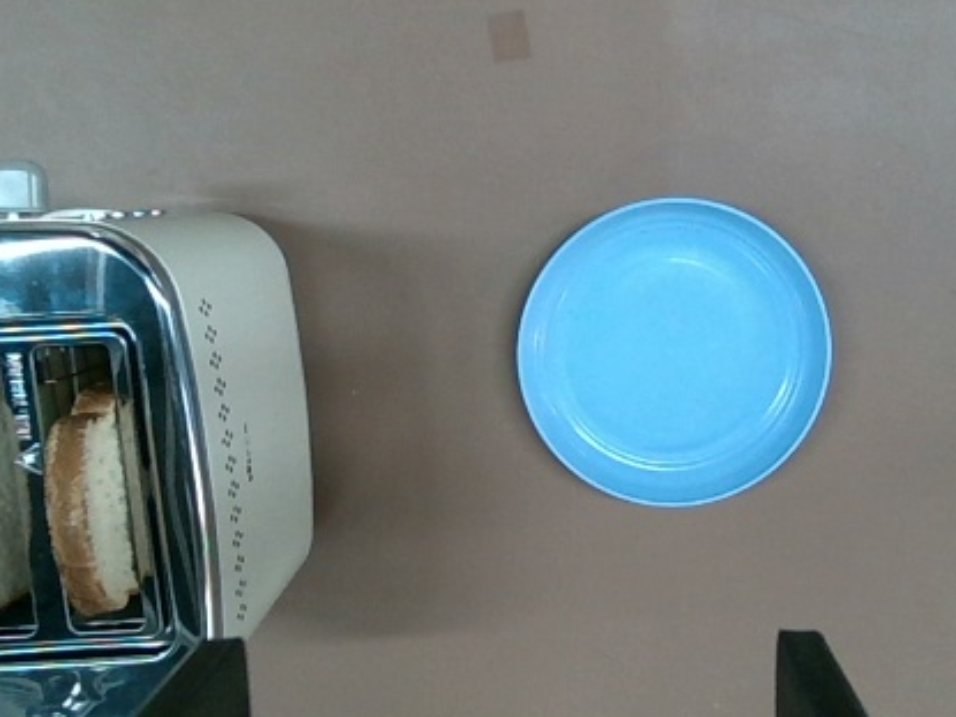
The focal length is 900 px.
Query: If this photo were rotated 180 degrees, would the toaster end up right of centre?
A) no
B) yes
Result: B
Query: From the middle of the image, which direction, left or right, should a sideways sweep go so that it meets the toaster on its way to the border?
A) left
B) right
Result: A
